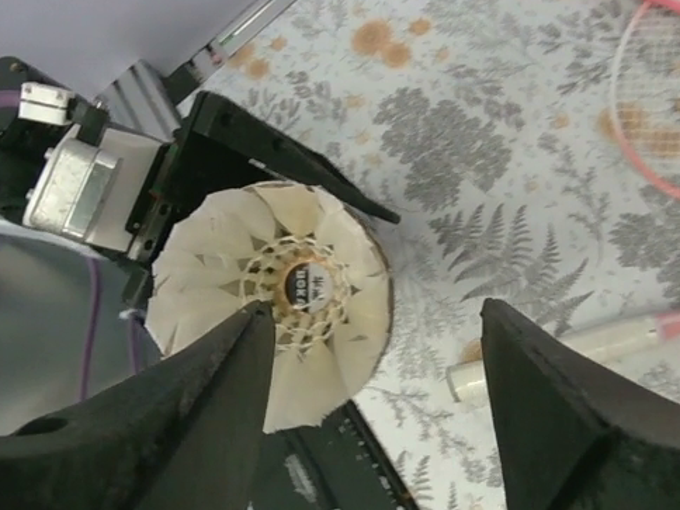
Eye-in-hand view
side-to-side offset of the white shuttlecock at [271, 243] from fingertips Left by 1.2 inches.
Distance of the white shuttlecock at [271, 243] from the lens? 7.0 inches.
